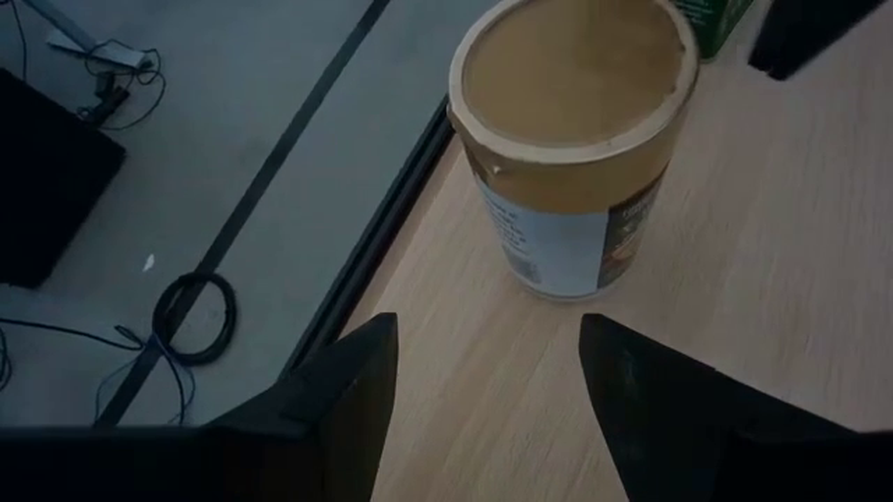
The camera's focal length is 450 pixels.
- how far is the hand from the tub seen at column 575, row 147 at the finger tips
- approx 48 millimeters
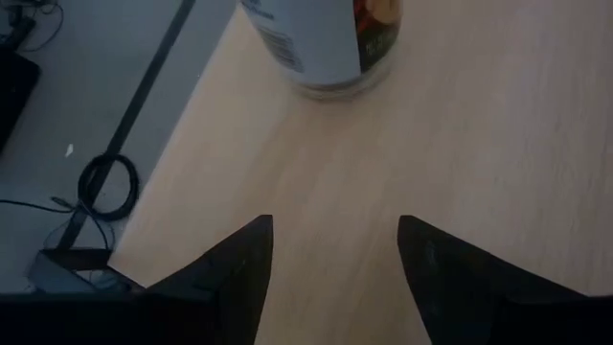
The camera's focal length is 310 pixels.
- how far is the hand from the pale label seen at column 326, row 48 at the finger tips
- approx 64 millimeters
